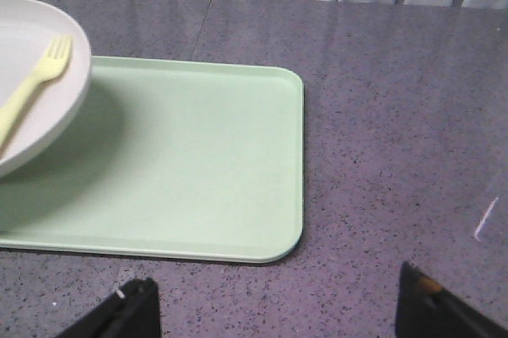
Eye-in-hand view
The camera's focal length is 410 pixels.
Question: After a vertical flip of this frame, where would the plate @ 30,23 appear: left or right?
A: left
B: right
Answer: A

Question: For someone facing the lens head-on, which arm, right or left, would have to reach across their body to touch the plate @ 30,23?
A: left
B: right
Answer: A

